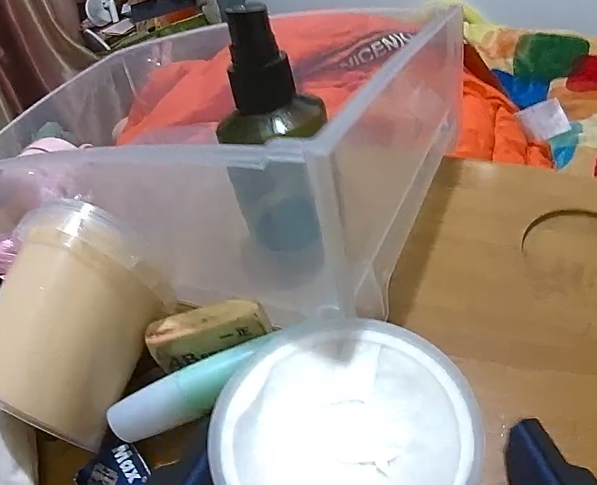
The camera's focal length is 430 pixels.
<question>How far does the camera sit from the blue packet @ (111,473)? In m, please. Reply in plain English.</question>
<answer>The depth of the blue packet @ (111,473) is 0.114 m.</answer>
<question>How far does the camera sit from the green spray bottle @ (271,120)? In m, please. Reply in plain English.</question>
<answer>The depth of the green spray bottle @ (271,120) is 0.144 m.</answer>
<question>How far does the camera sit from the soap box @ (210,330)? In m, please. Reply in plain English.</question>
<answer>The depth of the soap box @ (210,330) is 0.131 m.</answer>
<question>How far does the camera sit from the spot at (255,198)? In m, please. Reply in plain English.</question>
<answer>The depth of the spot at (255,198) is 0.103 m.</answer>
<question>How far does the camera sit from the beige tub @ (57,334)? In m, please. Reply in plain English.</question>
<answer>The depth of the beige tub @ (57,334) is 0.109 m.</answer>
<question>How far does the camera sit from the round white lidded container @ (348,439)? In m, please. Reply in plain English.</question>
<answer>The depth of the round white lidded container @ (348,439) is 0.089 m.</answer>
